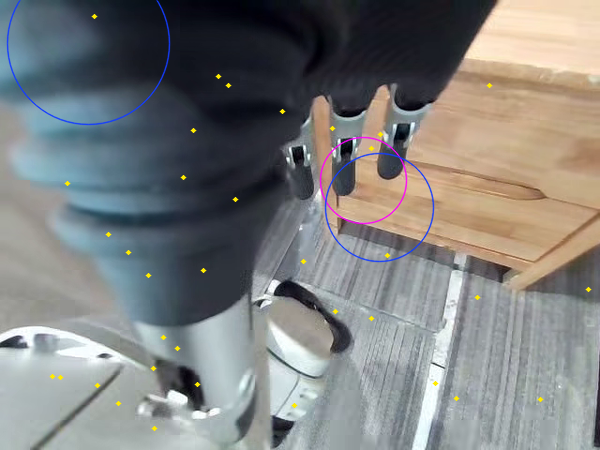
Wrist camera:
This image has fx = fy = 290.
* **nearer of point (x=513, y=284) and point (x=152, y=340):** point (x=152, y=340)
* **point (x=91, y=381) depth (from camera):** 14.0cm
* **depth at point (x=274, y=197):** 7.4cm
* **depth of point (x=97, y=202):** 6.2cm
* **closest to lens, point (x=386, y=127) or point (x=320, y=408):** point (x=386, y=127)
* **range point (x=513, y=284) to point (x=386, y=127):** 62.7cm
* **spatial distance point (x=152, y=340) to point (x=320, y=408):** 62.1cm
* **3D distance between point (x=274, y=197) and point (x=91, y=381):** 13.5cm
